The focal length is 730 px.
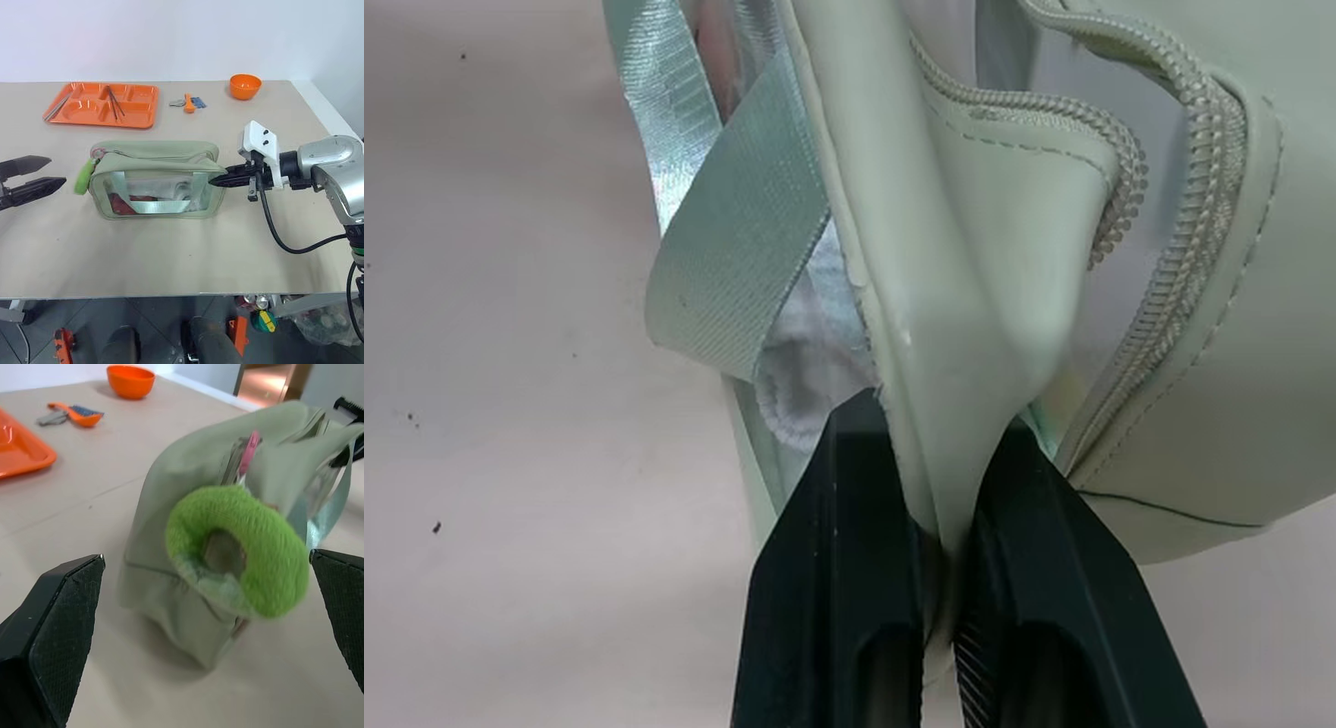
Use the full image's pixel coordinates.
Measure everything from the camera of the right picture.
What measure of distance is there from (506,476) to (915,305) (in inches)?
6.63

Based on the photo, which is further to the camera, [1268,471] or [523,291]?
[523,291]

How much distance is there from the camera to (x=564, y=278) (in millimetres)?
223

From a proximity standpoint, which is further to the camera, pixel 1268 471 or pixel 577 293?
pixel 577 293

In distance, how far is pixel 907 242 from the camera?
6.6cm

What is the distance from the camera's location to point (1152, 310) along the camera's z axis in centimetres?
7.9

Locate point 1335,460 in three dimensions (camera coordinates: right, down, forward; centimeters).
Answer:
(6.4, 1.3, 9.6)

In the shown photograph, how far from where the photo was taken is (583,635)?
18.0 centimetres

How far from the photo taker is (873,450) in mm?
71

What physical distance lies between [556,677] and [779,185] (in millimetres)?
135

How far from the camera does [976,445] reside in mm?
66

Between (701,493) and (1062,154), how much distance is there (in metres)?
0.150

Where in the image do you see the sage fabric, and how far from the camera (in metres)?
(907,355), 0.063 metres

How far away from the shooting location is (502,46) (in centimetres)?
26.7

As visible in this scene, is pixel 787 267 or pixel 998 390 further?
pixel 787 267

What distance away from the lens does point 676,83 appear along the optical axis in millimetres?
187

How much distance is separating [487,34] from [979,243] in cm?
27.4

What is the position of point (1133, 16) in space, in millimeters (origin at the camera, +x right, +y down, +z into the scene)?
(33, -40, 81)
